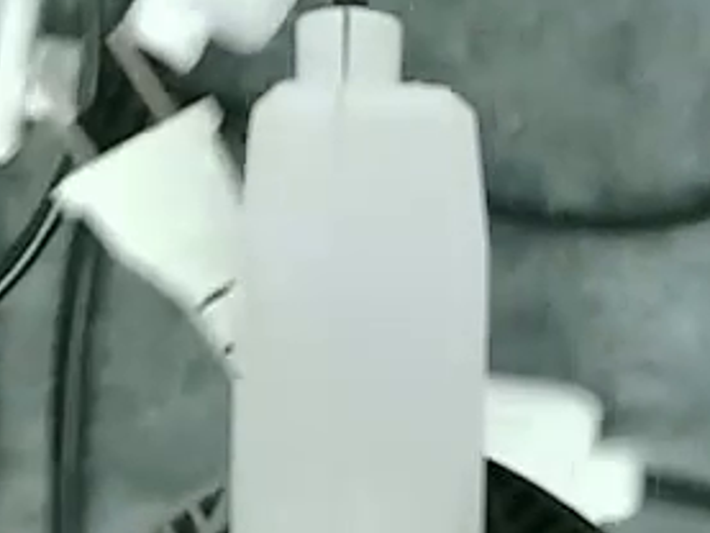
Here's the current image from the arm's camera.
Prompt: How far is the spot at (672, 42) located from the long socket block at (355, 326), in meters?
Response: Best guess: 0.110m.

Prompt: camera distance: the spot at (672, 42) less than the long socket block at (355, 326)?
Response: No.

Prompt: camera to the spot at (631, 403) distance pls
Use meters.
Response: Its depth is about 0.191m.

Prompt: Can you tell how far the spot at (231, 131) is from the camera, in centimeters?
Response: The depth is 18.1cm.

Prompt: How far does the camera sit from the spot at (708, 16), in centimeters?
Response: That's 19.0cm.

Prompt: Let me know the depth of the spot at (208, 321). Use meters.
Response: Looks like 0.166m.

